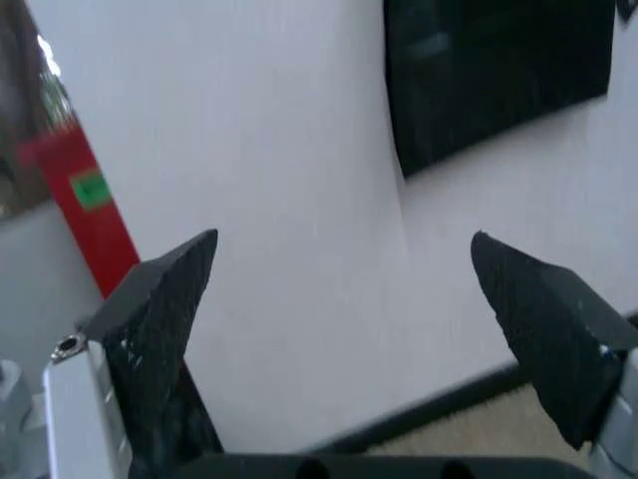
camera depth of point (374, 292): 54.5 cm
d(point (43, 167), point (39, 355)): 30.3 cm
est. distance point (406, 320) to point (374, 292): 7.9 cm
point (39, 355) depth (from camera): 65.3 cm
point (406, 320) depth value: 57.3 cm
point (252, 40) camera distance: 40.3 cm
